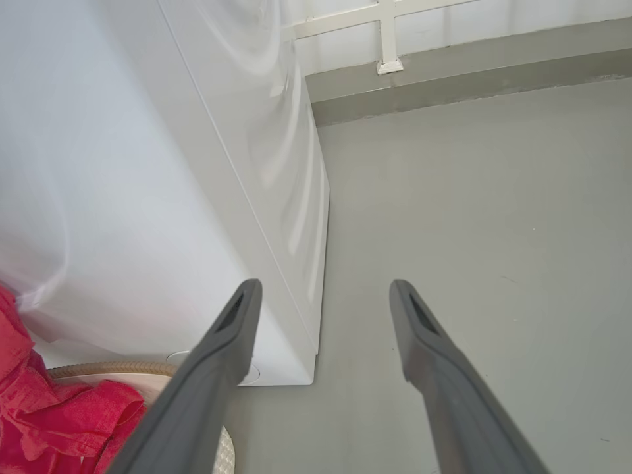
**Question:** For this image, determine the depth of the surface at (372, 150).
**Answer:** About 79.0 centimetres.

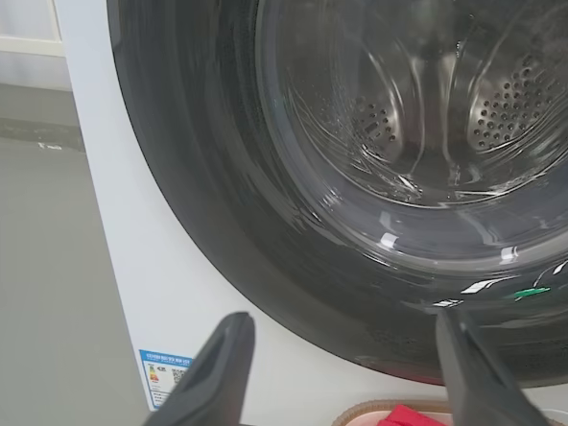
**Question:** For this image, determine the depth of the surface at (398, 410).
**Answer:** About 46.3 centimetres.

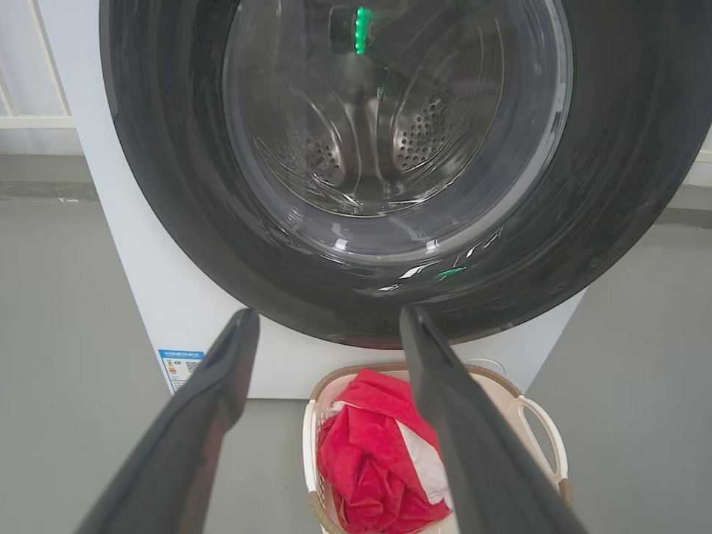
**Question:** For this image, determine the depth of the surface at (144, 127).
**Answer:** About 31.3 centimetres.

